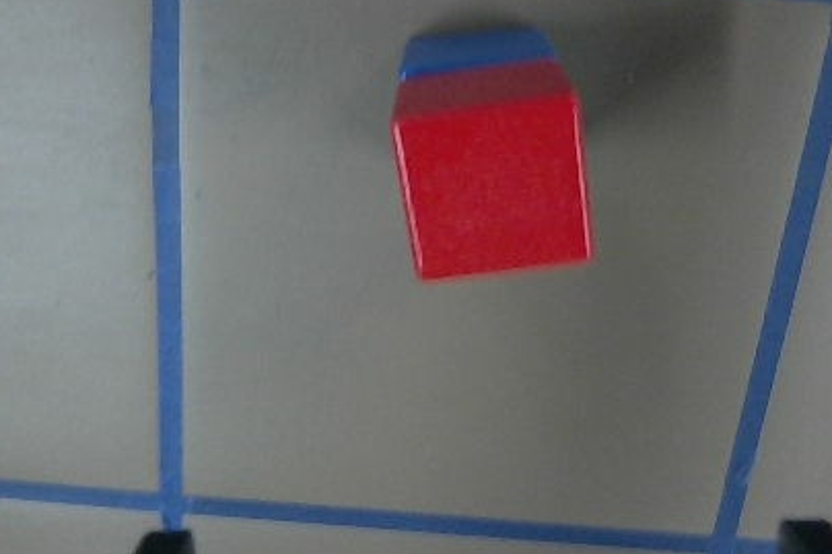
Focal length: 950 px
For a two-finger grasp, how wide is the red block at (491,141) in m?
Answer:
0.050m.
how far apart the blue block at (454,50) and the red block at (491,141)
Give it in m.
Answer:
0.068m.
